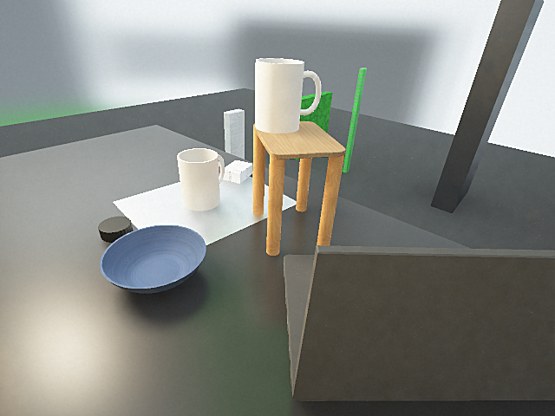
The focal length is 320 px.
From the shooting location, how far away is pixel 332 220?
553 mm

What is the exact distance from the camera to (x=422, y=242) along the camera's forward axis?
0.616 m

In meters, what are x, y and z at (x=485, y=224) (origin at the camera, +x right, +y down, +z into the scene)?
(1.575, 0.128, 2.396)

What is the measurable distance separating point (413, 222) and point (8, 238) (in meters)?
2.358

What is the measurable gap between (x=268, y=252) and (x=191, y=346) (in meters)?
0.208

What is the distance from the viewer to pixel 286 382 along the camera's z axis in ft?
1.197

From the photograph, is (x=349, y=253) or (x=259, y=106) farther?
(x=259, y=106)

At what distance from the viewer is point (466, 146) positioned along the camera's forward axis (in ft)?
7.479

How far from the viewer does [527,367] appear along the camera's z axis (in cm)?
31.2

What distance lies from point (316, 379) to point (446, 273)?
0.175 meters

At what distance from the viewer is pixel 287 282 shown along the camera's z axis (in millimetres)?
486

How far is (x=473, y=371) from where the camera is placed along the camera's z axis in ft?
1.034

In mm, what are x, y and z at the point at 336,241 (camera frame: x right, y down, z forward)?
(114, 64, 605)

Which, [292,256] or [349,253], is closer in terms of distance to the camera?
[349,253]

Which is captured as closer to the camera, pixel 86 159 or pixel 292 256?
pixel 292 256

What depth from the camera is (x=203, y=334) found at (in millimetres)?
414

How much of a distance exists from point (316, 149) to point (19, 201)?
646mm
